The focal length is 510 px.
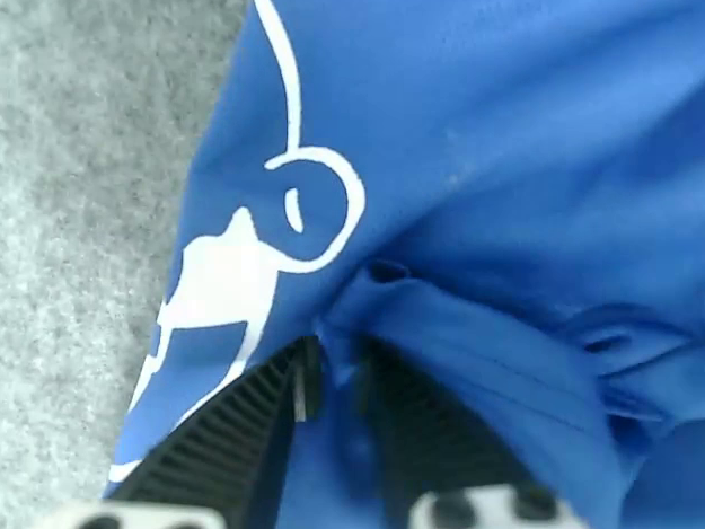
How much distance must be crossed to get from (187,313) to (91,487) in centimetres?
8.1

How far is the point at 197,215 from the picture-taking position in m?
0.12

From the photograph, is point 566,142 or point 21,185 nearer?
point 566,142

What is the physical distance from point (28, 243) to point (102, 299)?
0.079 feet

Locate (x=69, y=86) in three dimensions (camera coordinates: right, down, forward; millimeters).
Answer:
(-68, -43, 121)

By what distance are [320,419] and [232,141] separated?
6.8cm

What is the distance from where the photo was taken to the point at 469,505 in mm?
74

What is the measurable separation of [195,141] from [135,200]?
0.91 inches

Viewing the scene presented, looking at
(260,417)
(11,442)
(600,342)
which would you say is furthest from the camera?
(11,442)

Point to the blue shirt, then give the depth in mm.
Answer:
(498,162), 110 mm

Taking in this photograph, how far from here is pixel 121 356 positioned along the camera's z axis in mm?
147

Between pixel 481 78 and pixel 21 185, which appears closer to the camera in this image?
pixel 481 78

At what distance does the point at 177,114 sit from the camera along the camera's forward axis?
0.12m

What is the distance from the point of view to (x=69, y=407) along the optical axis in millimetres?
155

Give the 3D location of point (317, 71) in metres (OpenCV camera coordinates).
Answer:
(-0.007, -0.040, 0.106)

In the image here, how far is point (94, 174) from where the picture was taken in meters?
0.13

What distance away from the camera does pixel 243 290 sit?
0.13 metres

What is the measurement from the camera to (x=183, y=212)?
12.5cm
